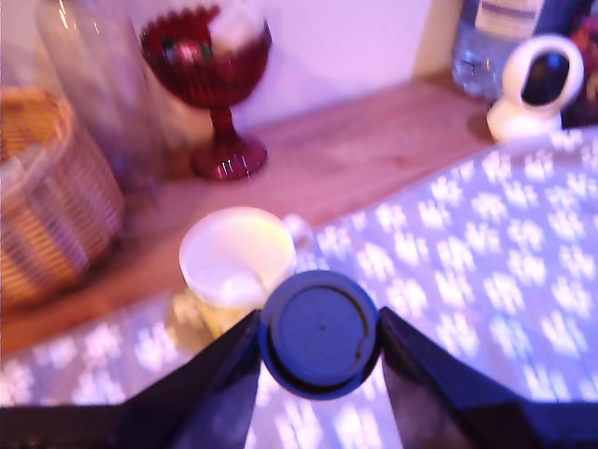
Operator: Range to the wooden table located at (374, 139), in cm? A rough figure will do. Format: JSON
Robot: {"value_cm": 53}
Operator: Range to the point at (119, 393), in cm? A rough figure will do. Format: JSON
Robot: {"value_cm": 31}
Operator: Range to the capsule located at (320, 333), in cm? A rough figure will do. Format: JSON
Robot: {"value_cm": 12}
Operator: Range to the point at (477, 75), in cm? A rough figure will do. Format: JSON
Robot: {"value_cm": 58}
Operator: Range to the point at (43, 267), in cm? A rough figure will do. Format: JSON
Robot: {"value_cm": 34}
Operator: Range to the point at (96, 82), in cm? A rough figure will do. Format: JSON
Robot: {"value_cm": 44}
